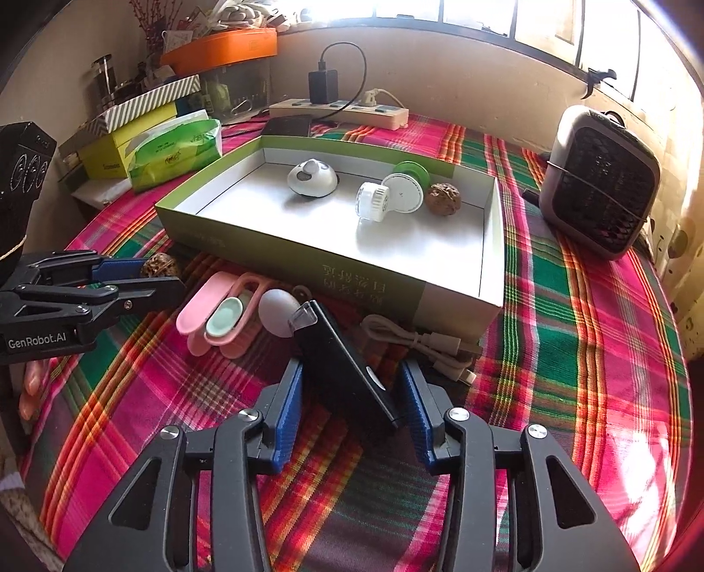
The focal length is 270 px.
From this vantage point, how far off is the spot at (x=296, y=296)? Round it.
15 centimeters

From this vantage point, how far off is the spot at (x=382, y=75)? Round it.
42 centimeters

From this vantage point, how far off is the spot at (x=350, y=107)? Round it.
37 centimeters

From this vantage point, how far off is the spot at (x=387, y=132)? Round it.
35 centimeters

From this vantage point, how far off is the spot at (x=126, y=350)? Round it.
13 centimeters

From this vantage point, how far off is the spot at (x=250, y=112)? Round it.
48 centimeters

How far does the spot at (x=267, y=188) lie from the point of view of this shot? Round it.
23 centimeters

